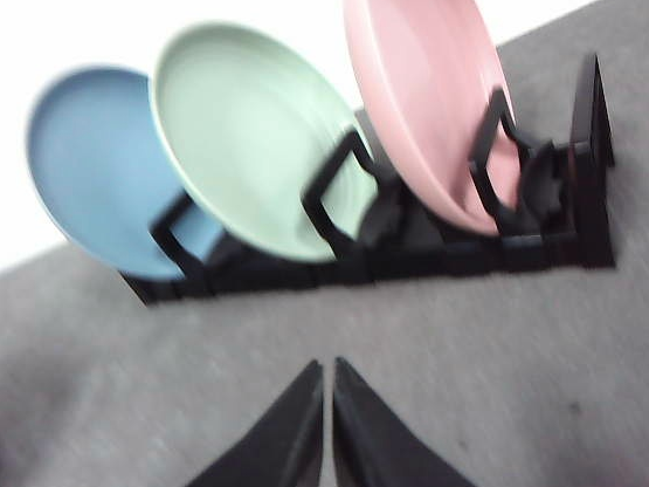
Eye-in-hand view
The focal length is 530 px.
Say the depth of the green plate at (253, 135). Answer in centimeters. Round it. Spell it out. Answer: Forty-two centimetres
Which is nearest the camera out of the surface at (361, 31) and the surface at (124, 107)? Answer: The surface at (361, 31)
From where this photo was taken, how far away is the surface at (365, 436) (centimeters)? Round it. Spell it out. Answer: Nine centimetres
